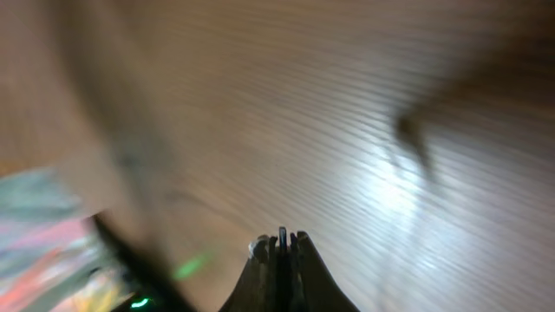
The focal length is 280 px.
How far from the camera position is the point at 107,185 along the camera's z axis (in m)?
0.39

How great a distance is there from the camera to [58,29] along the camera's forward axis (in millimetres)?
305

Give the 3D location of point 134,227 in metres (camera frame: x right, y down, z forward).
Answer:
(-0.191, 0.099, 0.381)

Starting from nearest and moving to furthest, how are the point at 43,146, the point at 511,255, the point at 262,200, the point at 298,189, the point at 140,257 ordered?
1. the point at 511,255
2. the point at 298,189
3. the point at 262,200
4. the point at 140,257
5. the point at 43,146

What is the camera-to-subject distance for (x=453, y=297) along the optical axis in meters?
0.13

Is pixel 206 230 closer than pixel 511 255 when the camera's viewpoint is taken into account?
No

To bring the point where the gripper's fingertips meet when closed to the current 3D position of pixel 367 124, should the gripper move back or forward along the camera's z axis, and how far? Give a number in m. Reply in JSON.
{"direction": "forward", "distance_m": 0.030}

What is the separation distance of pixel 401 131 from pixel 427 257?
0.202 feet

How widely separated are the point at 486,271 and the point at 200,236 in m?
0.22

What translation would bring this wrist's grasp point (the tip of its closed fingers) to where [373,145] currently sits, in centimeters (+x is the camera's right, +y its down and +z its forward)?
(4.5, -3.9, 3.2)

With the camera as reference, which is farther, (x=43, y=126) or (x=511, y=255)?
(x=43, y=126)

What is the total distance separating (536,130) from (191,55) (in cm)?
17.7

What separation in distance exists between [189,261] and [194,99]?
19.1 cm

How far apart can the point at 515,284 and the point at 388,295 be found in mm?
59

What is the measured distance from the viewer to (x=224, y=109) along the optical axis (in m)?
0.18

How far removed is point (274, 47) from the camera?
0.14 meters

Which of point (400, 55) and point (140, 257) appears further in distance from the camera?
point (140, 257)

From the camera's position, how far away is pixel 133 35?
8.55 inches

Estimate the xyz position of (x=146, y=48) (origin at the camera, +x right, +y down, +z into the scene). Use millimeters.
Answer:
(-97, -80, 212)

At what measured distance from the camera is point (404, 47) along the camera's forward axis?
0.345 feet

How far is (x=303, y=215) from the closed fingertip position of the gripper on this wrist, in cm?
7.7

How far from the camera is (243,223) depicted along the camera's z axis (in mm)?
213

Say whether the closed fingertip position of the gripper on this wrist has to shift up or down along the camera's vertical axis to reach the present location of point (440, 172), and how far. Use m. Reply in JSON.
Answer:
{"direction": "up", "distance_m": 0.028}

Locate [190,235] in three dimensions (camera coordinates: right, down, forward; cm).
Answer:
(-8.4, 8.0, 27.9)

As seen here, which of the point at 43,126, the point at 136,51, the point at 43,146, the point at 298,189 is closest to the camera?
the point at 298,189

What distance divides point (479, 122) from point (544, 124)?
0.02m

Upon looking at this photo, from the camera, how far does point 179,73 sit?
198 millimetres
